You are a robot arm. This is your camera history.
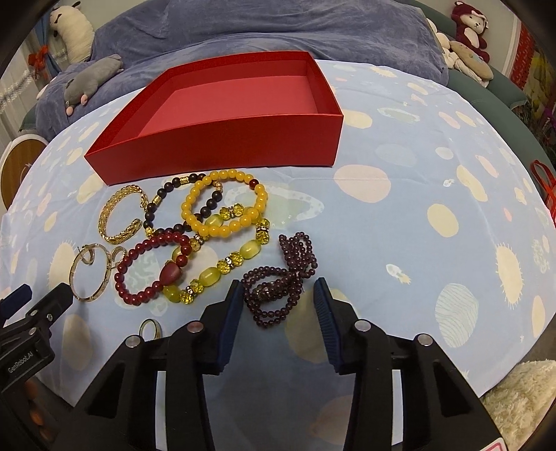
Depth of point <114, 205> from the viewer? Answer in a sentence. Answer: Point <114, 205> appears at a camera distance of 0.166 m.
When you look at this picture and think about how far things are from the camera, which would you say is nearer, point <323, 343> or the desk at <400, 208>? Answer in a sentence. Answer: Out of point <323, 343> and the desk at <400, 208>, closest to the camera is point <323, 343>.
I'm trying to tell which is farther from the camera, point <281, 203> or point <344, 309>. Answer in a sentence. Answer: Of point <281, 203> and point <344, 309>, the camera is farther from point <281, 203>.
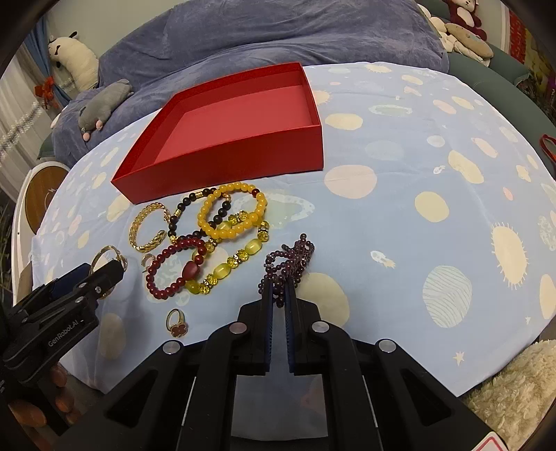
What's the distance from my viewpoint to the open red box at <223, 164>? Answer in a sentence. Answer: From the viewpoint of this photo, the open red box at <223, 164> is 0.189 m away.
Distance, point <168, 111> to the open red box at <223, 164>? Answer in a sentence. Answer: Between point <168, 111> and the open red box at <223, 164>, the distance is 0.236 m.
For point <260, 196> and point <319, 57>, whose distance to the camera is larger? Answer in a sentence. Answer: As for point <260, 196> and point <319, 57>, the farther away is point <319, 57>.
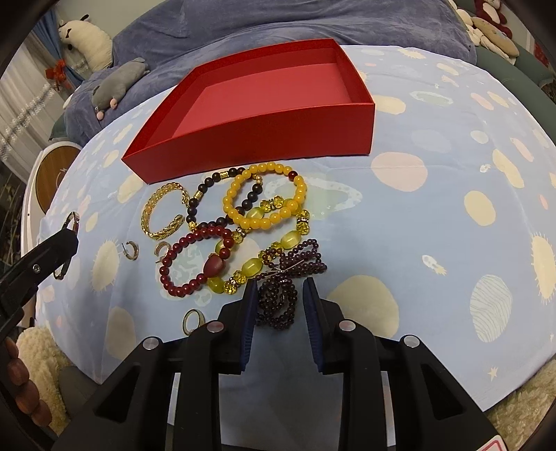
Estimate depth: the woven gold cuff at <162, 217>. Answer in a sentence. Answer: The woven gold cuff at <162, 217> has a depth from the camera of 0.187 m.
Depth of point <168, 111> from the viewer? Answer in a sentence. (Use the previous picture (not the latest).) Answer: The camera's distance to point <168, 111> comes out to 0.301 m.
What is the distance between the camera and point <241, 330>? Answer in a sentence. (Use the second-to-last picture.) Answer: The distance between the lens and point <241, 330> is 0.076 m.
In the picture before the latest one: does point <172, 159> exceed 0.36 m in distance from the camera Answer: no
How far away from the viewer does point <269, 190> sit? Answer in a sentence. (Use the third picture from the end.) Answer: The camera's distance to point <269, 190> comes out to 0.164 m.
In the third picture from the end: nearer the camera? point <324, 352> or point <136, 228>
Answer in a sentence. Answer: Between point <324, 352> and point <136, 228>, the one more in the foreground is point <324, 352>.
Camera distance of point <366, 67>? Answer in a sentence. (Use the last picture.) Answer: The camera sees point <366, 67> at a depth of 0.243 m.
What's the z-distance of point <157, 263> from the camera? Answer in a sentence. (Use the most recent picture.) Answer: The distance from the camera to point <157, 263> is 0.164 m.
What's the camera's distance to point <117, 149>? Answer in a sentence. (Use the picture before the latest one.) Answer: From the lens, point <117, 149> is about 0.370 m away.
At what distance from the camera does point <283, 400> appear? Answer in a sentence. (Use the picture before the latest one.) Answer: The camera is separated from point <283, 400> by 0.109 m.
